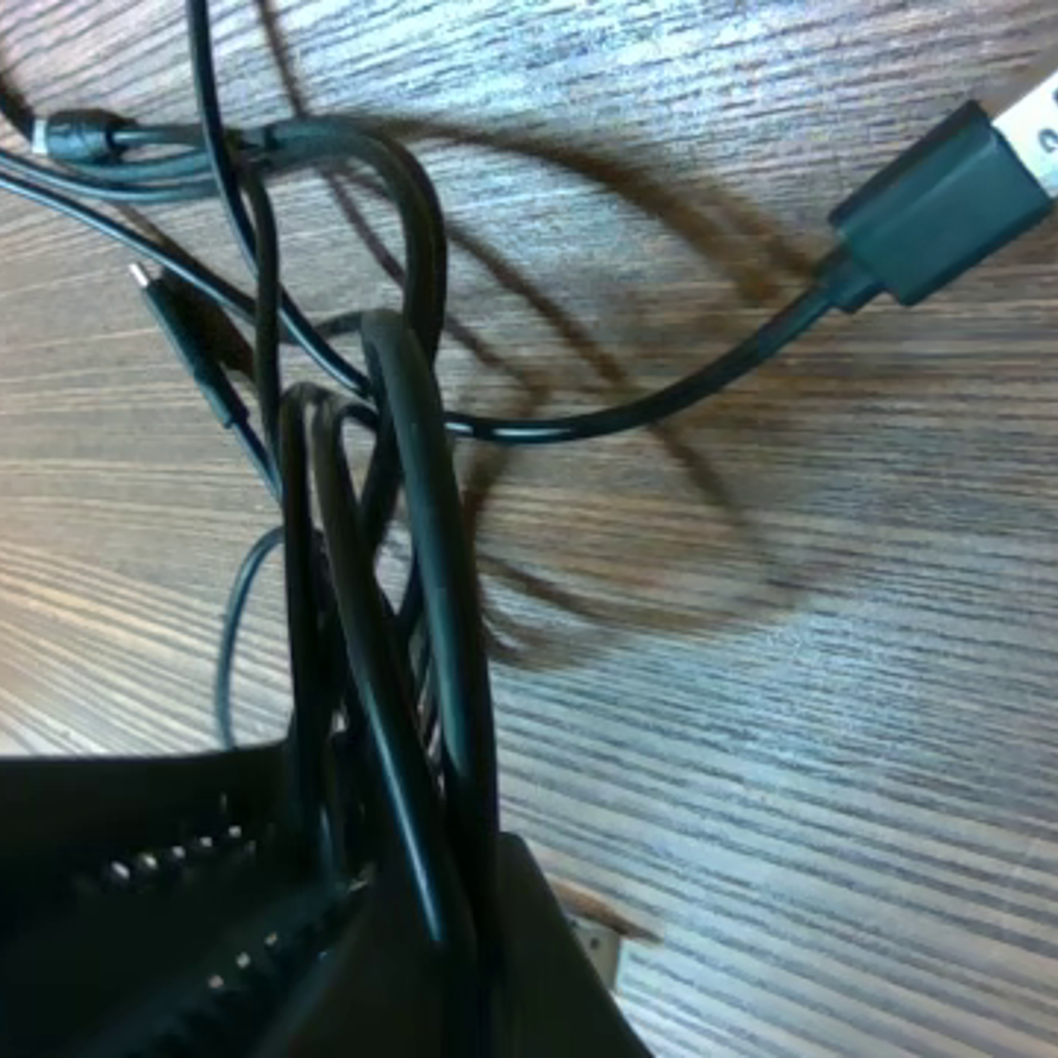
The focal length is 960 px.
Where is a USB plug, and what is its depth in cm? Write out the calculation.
Location: (962, 192)
Edges: (949, 118), (1024, 230)
Span in the image = √((1024 − 949)² + (230 − 118)²) = 135 px
True span ≈ 1.4 cm
Distance = focal length × true span ÷ span in the image = 960 × 1.4 ÷ 135 = 10.0 cm
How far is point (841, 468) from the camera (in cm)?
12.9
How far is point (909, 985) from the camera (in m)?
0.16
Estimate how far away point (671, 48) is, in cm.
11.9
